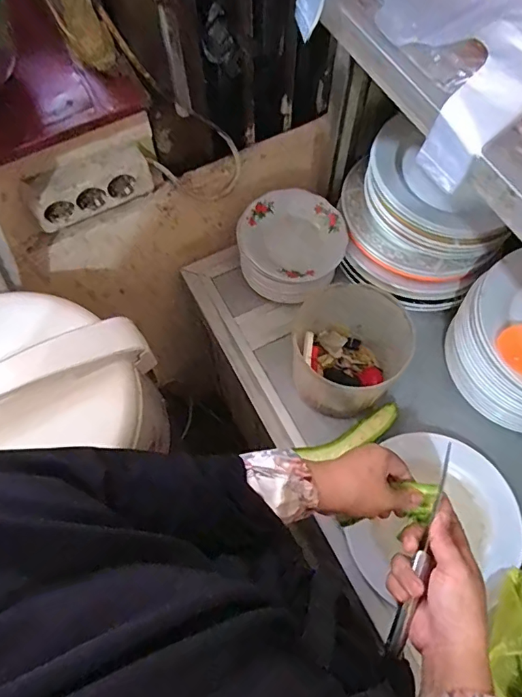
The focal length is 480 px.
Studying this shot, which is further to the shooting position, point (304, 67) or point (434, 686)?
point (304, 67)

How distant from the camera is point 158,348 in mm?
918

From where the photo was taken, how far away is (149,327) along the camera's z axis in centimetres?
87.0

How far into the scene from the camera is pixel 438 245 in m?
0.654

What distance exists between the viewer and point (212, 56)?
582 mm

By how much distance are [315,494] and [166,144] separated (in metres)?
0.497

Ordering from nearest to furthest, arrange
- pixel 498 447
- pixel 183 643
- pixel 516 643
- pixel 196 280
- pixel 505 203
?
pixel 183 643 → pixel 505 203 → pixel 516 643 → pixel 498 447 → pixel 196 280

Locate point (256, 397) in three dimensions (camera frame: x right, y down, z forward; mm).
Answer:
(-7, 72, 696)

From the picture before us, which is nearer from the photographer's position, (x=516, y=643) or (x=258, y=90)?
(x=516, y=643)

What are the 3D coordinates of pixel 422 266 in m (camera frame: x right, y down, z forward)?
(0.230, -0.117, 0.679)

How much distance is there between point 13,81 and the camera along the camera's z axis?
48.1 centimetres

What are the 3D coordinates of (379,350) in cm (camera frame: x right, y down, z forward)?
(17.4, 0.3, 69.6)

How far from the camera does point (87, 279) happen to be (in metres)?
0.728

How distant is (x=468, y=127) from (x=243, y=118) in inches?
16.47

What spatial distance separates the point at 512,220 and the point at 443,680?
35.6cm

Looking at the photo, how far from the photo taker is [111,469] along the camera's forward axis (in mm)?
363

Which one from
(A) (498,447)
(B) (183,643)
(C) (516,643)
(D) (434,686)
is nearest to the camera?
(B) (183,643)

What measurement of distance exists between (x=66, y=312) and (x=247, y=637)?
0.442 metres

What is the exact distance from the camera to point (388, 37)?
14.31 inches

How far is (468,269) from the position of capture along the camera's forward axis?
676 millimetres

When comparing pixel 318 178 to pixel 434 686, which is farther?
pixel 318 178

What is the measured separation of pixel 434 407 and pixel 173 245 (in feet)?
1.524

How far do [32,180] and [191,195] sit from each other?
0.209 metres
